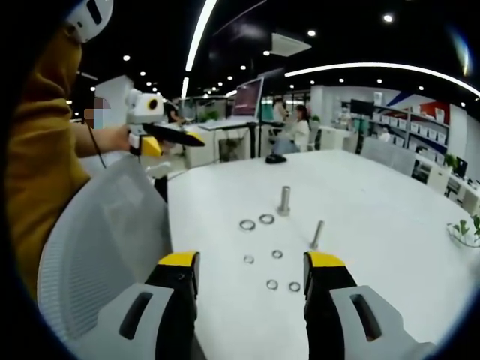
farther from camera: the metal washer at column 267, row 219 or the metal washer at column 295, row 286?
metal washer at column 267, row 219
